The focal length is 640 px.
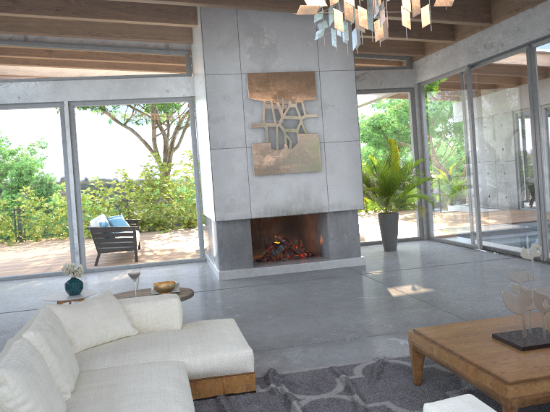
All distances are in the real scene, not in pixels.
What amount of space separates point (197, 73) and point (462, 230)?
469cm

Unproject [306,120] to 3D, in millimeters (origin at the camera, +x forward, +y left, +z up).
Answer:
(8576, -424, 1153)

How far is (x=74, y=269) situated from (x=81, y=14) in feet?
15.6

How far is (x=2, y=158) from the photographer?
32.5ft

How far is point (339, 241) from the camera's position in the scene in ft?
29.1

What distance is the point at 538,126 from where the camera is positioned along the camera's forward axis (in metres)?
7.82

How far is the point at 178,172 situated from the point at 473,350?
25.2ft

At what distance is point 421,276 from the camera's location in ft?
24.9

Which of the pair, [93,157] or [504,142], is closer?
[504,142]

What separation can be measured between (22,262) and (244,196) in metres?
3.92

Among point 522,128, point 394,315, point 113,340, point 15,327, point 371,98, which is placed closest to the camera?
point 113,340

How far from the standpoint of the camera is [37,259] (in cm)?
1007

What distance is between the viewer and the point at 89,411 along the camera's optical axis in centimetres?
297

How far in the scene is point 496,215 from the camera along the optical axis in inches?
356

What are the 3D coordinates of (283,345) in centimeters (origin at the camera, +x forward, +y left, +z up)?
(501, -7, -108)

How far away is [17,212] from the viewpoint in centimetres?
999

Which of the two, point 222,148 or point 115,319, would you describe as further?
point 222,148

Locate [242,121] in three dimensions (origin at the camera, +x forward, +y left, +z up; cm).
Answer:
(842, 42, 111)

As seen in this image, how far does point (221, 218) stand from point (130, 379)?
5081 mm

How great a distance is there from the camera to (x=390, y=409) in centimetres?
351

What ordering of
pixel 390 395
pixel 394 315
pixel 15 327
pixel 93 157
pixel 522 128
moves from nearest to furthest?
pixel 390 395 → pixel 394 315 → pixel 15 327 → pixel 522 128 → pixel 93 157

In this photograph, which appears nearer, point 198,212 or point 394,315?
point 394,315

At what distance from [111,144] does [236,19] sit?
3146 millimetres
